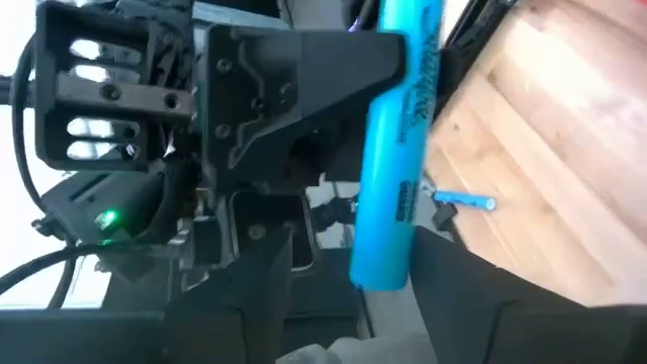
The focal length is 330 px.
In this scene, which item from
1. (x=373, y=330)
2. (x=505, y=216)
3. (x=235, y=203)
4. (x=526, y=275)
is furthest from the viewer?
(x=373, y=330)

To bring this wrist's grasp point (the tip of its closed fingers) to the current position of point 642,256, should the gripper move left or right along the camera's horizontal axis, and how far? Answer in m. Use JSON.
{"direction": "right", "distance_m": 0.312}

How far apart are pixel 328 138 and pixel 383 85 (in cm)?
5.6

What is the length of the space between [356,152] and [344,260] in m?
2.564

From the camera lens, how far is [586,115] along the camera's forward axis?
0.382 m

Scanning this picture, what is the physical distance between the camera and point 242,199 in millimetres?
152

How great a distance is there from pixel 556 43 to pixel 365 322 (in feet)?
7.599

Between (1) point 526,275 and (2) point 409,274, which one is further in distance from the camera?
(1) point 526,275

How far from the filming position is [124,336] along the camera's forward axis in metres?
0.035

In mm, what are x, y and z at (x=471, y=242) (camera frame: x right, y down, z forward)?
(247, 94, 530)

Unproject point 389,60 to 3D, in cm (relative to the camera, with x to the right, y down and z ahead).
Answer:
(1.8, -3.2, 8.5)

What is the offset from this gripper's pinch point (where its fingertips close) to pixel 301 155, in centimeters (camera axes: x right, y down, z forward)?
(-1.9, -3.2, 4.4)

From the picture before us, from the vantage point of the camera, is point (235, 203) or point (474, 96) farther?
point (474, 96)

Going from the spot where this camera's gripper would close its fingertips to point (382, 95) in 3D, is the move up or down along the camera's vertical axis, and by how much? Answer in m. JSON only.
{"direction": "up", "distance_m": 0.043}

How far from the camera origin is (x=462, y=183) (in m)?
0.559

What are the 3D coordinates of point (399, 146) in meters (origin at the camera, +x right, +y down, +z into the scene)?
(0.022, -0.011, 0.090)

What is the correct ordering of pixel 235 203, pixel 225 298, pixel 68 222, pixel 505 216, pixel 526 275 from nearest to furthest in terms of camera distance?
pixel 225 298
pixel 235 203
pixel 68 222
pixel 526 275
pixel 505 216

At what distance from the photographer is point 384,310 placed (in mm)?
2203

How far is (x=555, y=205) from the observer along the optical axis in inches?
16.03

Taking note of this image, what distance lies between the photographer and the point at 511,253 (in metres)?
0.461

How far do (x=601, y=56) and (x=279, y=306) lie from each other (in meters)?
0.476

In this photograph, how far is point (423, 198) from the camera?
2.126 feet

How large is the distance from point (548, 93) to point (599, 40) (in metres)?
0.073

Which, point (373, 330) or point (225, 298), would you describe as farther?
point (373, 330)

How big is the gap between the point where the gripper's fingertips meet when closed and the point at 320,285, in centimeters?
246.4

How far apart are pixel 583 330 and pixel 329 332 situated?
249.0cm

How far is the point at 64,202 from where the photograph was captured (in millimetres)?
183
